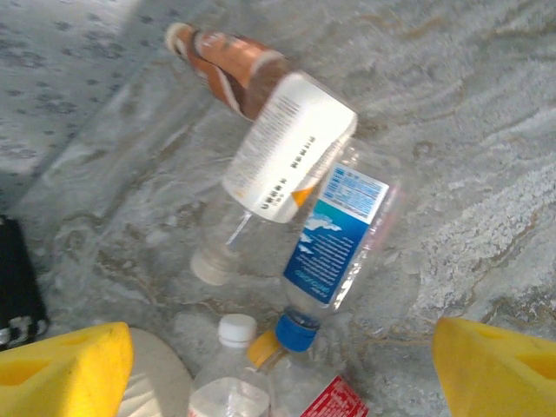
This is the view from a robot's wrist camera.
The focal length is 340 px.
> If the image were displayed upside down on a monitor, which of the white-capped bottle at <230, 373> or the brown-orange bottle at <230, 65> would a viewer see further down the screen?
the brown-orange bottle
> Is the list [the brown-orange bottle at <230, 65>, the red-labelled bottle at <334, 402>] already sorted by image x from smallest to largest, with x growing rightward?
yes
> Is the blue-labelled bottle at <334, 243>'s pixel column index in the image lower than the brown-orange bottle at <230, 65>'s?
no
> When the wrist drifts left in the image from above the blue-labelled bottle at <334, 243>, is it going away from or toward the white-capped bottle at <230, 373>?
toward
